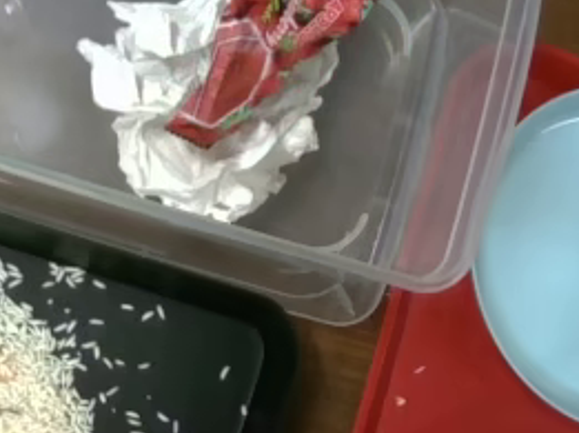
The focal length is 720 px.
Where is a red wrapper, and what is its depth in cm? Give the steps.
Location: (298, 7)
Opposite edges: (223, 13), (286, 76)
Size in the image = sqrt((286 - 223)^2 + (76 - 13)^2) = 89 px
Real size: about 4.1 cm
Distance = focal length * real size / size in the image = 720 * 4.1 / 89 = 33.2 cm
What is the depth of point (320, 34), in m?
0.344
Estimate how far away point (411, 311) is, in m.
0.368
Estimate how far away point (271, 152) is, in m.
0.322
